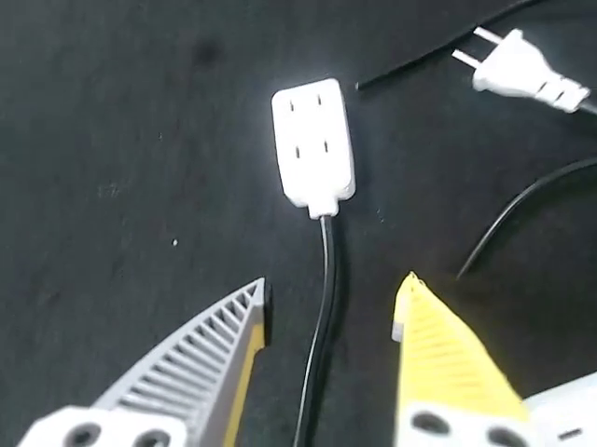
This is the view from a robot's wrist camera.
Operator: What's the actual width across the white plug at (313, 149)? Tell me briefly.
Robot: The estimated width of the white plug at (313, 149) is 3.0 cm.
Operator: how long is the white plug at (313, 149)
Tell me briefly.
Robot: The estimated length of the white plug at (313, 149) is 5.6 cm.
